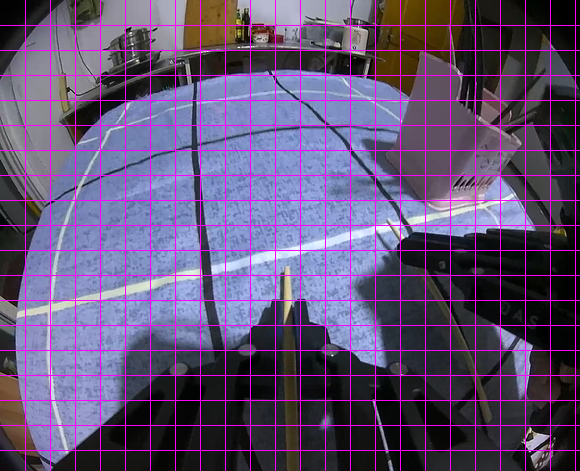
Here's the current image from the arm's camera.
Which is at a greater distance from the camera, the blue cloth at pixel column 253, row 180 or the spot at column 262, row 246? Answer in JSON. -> {"estimate": "blue cloth at pixel column 253, row 180"}
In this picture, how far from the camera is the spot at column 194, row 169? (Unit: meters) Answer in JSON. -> {"estimate_m": 0.191}
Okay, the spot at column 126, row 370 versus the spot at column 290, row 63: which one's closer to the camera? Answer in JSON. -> {"estimate": "spot at column 126, row 370"}
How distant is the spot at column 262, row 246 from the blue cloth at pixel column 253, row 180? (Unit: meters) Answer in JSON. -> {"estimate_m": 0.067}
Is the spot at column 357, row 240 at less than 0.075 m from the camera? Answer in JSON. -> {"estimate": false}
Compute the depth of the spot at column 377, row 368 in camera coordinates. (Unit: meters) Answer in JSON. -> {"estimate_m": 0.070}
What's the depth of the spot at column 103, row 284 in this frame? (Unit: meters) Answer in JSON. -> {"estimate_m": 0.124}
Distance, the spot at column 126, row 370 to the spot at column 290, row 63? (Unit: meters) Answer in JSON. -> {"estimate_m": 1.691}
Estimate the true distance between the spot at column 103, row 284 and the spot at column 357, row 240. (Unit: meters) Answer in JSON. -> {"estimate_m": 0.197}
